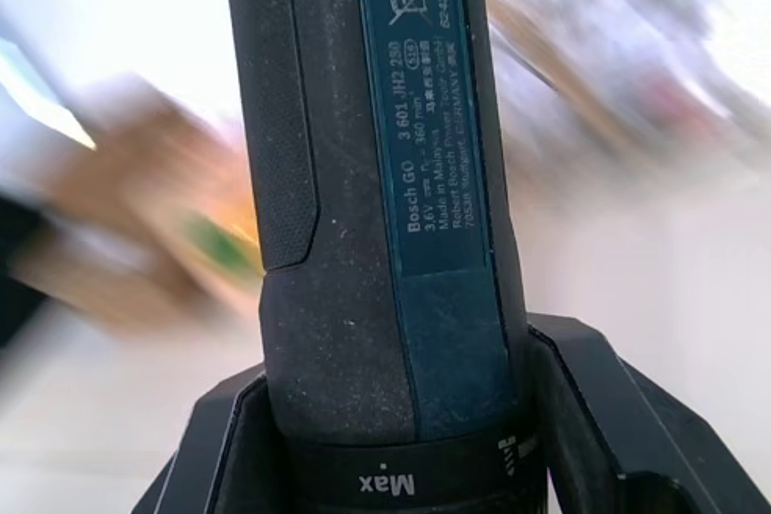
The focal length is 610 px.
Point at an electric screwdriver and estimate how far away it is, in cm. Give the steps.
Pixel: (394, 323)
Endpoints: (262, 292), (517, 261)
Span in the image = √((517 − 262)² + (292 − 261)²) = 257 px
True span ≈ 3.2 cm
Depth = focal length × true span ÷ span in the image = 610 × 3.2 ÷ 257 = 7.6 cm
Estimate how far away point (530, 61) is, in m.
0.387
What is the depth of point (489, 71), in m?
0.076
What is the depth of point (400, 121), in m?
0.070
